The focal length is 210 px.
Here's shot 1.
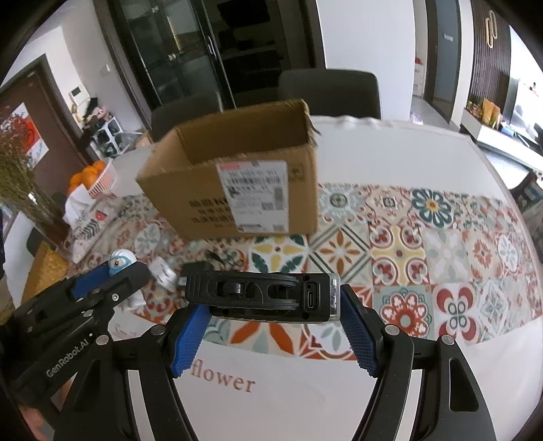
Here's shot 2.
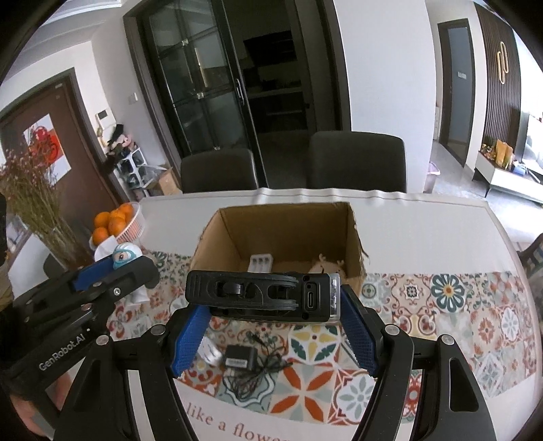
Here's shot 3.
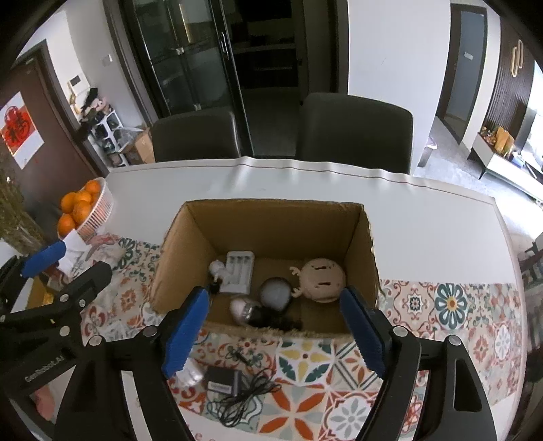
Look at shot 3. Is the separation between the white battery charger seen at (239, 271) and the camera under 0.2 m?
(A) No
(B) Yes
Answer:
(A)
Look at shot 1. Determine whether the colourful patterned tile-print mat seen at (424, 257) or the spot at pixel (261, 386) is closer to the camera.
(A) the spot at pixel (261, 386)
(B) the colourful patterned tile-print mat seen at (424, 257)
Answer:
(A)
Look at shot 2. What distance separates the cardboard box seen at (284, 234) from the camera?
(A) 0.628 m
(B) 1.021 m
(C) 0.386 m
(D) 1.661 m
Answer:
(C)
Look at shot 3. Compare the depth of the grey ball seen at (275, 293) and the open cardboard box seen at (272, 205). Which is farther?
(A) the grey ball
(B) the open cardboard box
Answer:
(A)
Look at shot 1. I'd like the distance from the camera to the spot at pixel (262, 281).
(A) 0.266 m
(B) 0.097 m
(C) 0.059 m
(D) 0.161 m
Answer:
(B)
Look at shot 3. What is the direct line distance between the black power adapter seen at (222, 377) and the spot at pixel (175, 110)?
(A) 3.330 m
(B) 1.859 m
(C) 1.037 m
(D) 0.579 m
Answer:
(B)
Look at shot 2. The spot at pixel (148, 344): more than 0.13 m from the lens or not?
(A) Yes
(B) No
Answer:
(B)
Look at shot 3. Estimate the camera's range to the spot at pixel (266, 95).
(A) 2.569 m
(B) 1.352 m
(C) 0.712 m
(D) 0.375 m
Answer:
(A)
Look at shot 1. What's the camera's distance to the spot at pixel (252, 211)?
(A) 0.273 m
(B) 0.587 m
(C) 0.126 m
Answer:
(A)
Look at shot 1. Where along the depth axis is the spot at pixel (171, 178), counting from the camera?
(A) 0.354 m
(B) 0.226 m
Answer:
(B)
